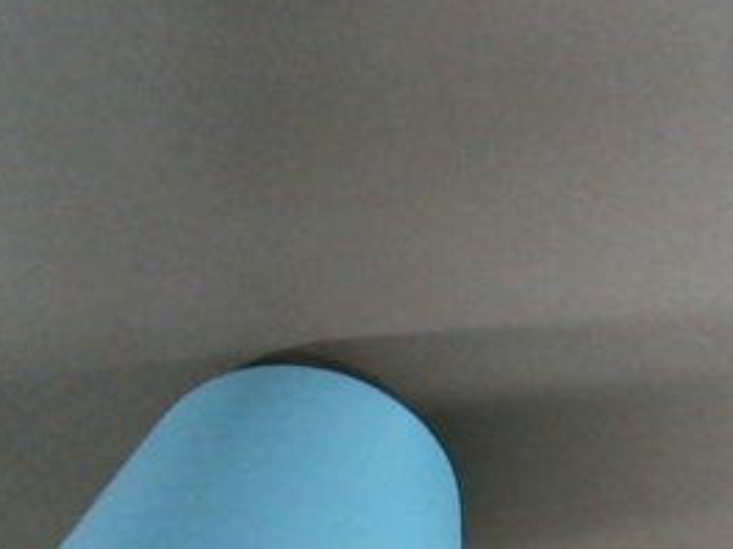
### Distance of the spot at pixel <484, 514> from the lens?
20.0 cm

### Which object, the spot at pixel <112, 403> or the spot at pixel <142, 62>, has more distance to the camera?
The spot at pixel <112, 403>

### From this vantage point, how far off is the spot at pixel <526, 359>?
18.4 cm

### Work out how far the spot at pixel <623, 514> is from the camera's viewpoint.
19.6 cm

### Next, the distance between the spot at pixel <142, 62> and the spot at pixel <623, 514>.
11.5 cm

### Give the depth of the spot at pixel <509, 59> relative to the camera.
16.2 cm

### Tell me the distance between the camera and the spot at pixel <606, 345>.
18.1 cm

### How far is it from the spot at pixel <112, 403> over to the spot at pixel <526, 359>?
7.4 cm

